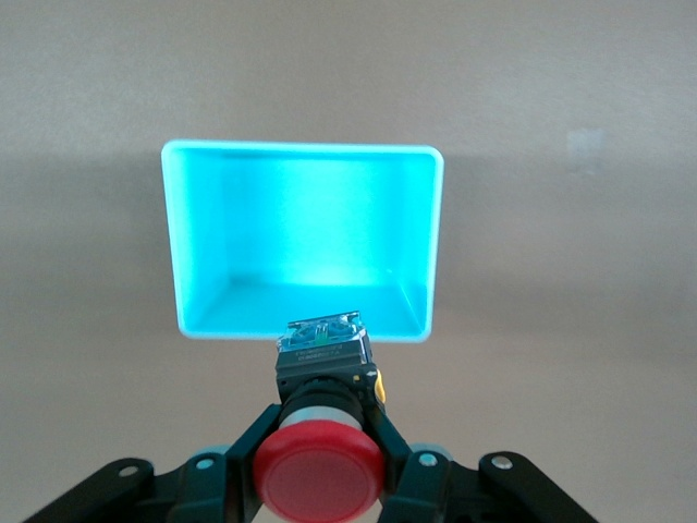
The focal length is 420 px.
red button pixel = (319,476)
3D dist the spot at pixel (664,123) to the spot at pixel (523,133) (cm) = 9.4
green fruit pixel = No green fruit in view.
